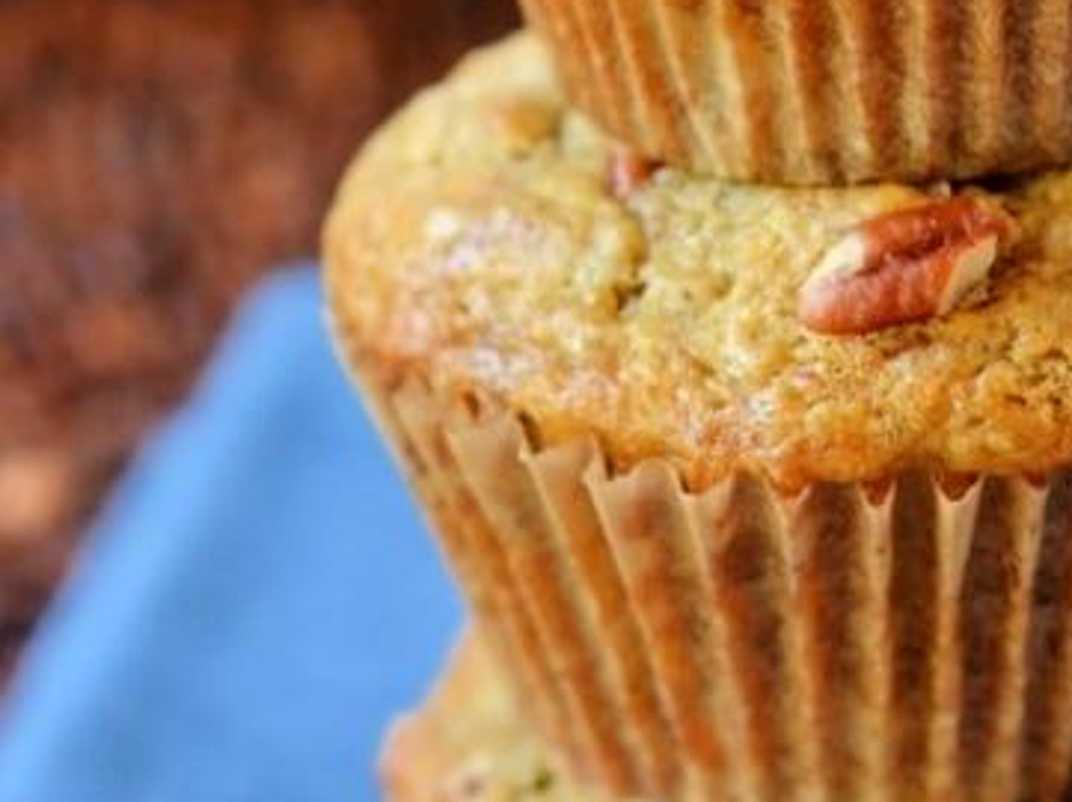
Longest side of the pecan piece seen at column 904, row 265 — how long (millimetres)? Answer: 14 mm
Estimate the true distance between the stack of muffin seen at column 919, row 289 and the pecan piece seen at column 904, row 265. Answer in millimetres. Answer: 2 mm
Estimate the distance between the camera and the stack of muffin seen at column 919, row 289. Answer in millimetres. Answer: 282 mm
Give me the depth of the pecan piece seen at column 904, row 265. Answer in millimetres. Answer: 282 mm
